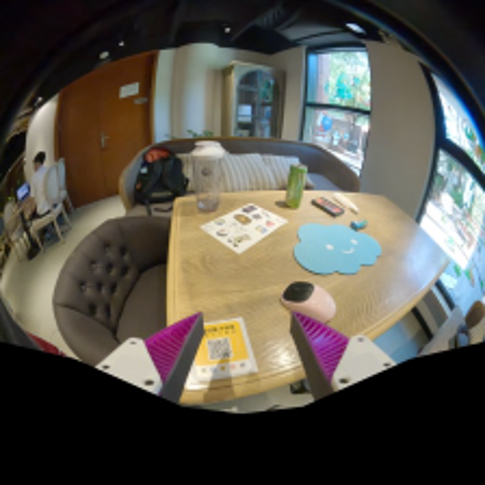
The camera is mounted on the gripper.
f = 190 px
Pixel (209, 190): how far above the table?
Roughly 7.7 cm.
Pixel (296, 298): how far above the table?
Roughly 2.6 cm.
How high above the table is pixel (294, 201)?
Roughly 2.6 cm.
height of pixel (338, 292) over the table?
Roughly 0.0 cm.
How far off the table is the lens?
Roughly 29.2 cm.
